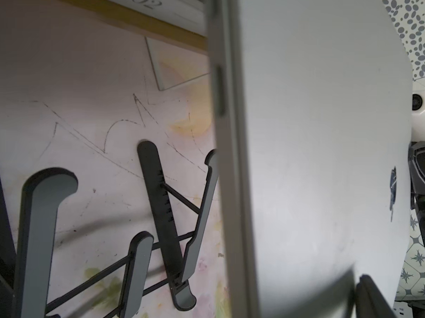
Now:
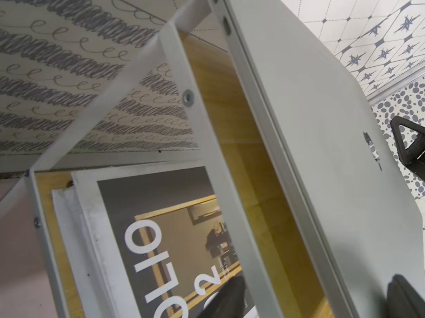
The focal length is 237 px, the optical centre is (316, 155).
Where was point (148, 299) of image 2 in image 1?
out of view
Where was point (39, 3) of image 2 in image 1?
out of view
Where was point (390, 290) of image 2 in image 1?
on the gripper
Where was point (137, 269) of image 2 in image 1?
out of view
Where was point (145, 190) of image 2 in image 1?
out of view
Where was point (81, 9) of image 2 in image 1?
out of view
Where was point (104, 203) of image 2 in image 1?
out of view
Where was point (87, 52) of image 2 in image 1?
out of view
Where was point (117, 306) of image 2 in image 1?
out of view
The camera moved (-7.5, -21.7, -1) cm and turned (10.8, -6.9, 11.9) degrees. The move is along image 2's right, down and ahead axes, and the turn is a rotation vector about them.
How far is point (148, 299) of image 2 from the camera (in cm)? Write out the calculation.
In image 1: out of view, so can't triangulate
Estimated depth ≈ 16.9 cm
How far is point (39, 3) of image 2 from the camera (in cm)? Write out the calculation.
In image 1: out of view, so can't triangulate
Estimated depth ≈ 17.0 cm
